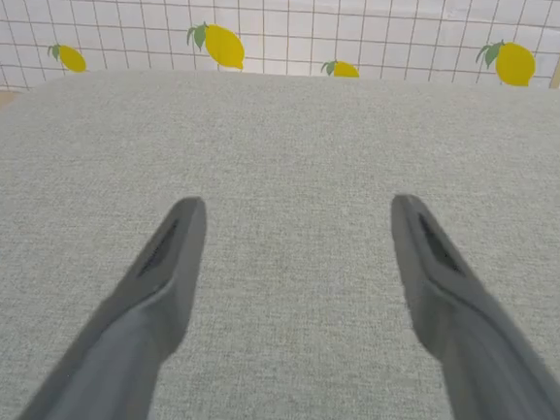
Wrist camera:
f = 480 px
Q1. How far does the spot at pixel (497, 130) lie from the point of view of this shot in mm? Just the number.
A1. 372

Q2. the spot at pixel (26, 264) vs the spot at pixel (488, 145), which is further away
A2. spot at pixel (488, 145)

Q3. From the camera, how far is the spot at pixel (39, 1) in mm? Just the number.
A3. 936

Q4. The spot at pixel (111, 209) — depth in mm? Just the number.
A4. 304

Q5. How far do you reckon the spot at pixel (39, 1) is from the spot at pixel (111, 209) in mm? Just the number.
A5. 856

Q6. Straight-line distance, the spot at pixel (497, 130) to the spot at pixel (26, 264) in mm? Just the number.
A6. 346

Q7. Quick one: depth of the spot at pixel (285, 78) in mm? Just the number.
A7. 485

Q8. I want to know how far the spot at pixel (285, 78) is from the spot at pixel (485, 131). Use mm. Just the number.
A8. 209

